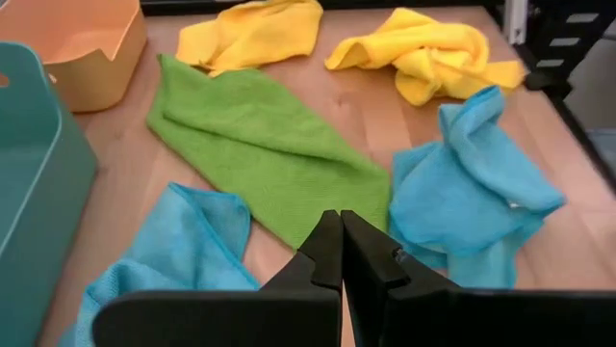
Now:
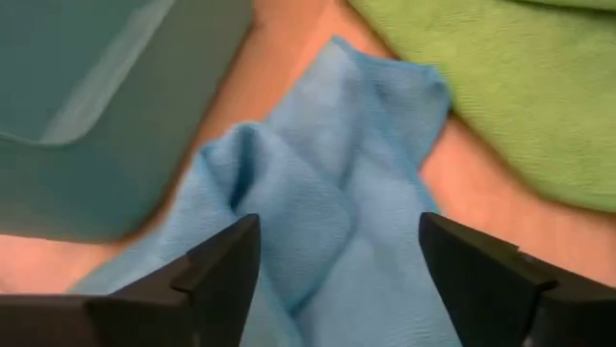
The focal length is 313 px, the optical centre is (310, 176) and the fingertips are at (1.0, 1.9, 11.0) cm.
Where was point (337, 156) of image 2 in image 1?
[188, 265]
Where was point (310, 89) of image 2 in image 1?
[160, 225]
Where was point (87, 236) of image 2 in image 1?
out of view
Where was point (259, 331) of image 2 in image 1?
out of view
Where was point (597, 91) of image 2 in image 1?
[321, 197]
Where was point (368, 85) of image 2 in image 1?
[198, 214]
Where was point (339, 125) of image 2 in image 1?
[185, 245]
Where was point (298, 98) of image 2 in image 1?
[152, 233]
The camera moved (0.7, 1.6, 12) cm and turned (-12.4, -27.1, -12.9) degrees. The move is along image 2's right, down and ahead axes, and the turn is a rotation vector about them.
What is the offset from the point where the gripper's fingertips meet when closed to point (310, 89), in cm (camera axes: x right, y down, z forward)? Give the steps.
Match in image 1: (160, 225)
Lens distortion: small
With the camera's turn undone = (160, 225) rotated by (12.4, 27.1, 12.9) degrees = (319, 139)
Disparity in y = 139 − 89 = 50 px
Pixels from centre = 139 − 176 = -37 px
Depth = (focal length × move down − pixels from centre × move ahead) ÷ disparity = (313 × 1.6 − (-37) × 12) ÷ 50 = (500.8 − (-444)) ÷ 50 = 944.8 ÷ 50 = 18.9 cm
Right of the camera = (x − centre x) × depth ÷ focal length = (310 − 310) × 18.9 ÷ 313 = 0.0 cm
Down from the camera = (y − centre y) × depth ÷ focal length = (89 − 176) × 18.9 ÷ 313 = -5.3 cm
Offset = (right, down, depth) − fingertips = (0.0, -5.3, 18.9) − (1.0, 1.9, 11.0) = (-1.0, -7.2, 7.9) cm
Is that point where the fingertips would close? no
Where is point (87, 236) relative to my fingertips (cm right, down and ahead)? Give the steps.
Match in image 1: out of view, so can't triangulate
Estimated depth ≈ 18.9 cm
Right of the camera ≈ -13.7 cm
Down from the camera ≈ 3.7 cm
Offset = (right, down, depth) − fingertips = (-13.7, 3.7, 18.9) − (1.0, 1.9, 11.0) = (-14.7, 1.8, 7.9) cm
Is that point where the fingertips would close? no
